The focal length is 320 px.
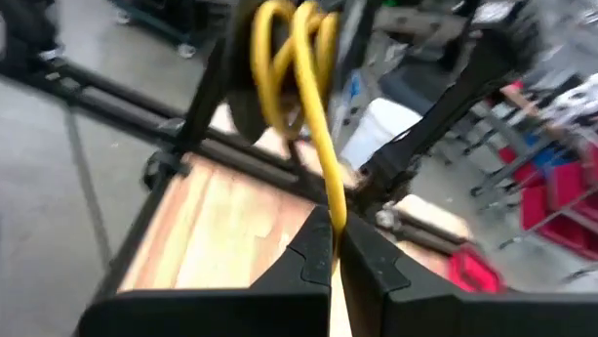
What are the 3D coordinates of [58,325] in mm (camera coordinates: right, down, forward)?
(-680, 443, 899)

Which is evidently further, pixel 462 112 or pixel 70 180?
pixel 70 180

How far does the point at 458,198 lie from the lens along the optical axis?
10.040ft

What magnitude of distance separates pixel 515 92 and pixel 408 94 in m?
1.706

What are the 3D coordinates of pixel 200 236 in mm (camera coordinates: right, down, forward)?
(-134, 93, 433)

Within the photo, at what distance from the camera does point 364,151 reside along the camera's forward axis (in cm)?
187.1

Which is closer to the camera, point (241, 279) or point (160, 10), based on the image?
point (241, 279)

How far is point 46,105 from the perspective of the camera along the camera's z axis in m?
1.403

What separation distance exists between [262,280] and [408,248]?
2.190 ft

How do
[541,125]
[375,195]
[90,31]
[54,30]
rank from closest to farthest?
[54,30] → [375,195] → [90,31] → [541,125]

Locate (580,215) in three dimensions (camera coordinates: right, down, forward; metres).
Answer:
(2.326, 0.386, 2.539)

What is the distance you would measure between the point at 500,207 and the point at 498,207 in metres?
0.018

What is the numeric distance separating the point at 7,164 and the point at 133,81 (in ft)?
2.687

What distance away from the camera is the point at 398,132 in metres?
1.742

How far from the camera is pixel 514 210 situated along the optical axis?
3.019 m

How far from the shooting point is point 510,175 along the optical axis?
311.1 cm

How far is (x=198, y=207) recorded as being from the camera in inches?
18.32

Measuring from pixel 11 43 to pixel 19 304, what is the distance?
818 millimetres

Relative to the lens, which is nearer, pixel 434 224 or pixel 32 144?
pixel 434 224

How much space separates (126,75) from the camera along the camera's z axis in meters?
1.809

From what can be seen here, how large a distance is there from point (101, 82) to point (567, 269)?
427.8cm

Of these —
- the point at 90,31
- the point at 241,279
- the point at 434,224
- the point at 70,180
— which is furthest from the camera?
the point at 90,31

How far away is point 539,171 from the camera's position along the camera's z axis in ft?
9.334
